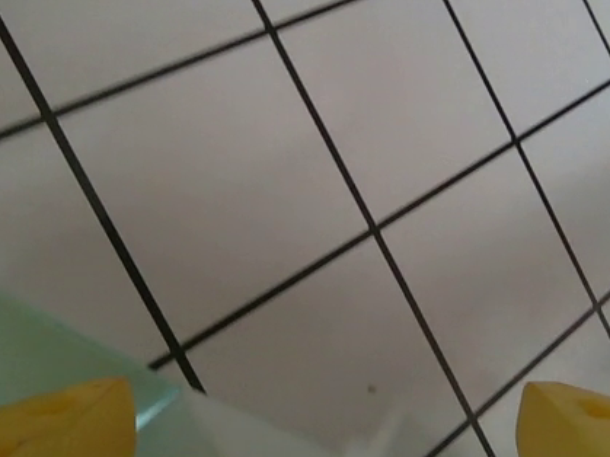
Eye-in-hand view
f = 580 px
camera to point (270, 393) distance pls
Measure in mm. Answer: 235 millimeters.
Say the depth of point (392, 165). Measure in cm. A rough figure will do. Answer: 27 centimeters.
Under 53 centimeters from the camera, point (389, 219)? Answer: Yes.
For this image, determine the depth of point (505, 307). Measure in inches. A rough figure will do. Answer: 11 inches.
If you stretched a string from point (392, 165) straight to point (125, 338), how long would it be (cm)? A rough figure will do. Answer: 14 centimeters.
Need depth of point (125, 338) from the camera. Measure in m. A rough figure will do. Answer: 0.22 meters.
